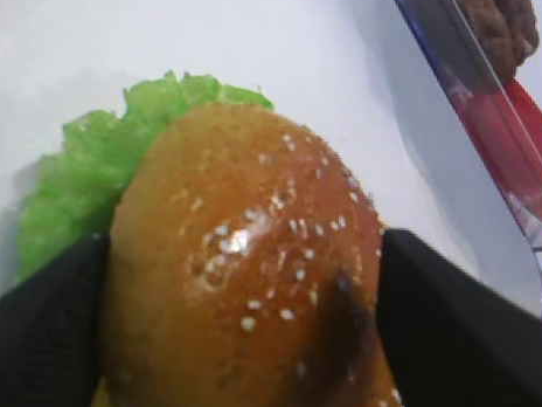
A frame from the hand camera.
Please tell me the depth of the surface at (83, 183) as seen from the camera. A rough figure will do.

15 cm

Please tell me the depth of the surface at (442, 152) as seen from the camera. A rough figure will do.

30 cm

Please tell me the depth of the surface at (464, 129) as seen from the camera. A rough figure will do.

29 cm

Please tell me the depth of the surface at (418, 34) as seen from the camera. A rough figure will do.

28 cm

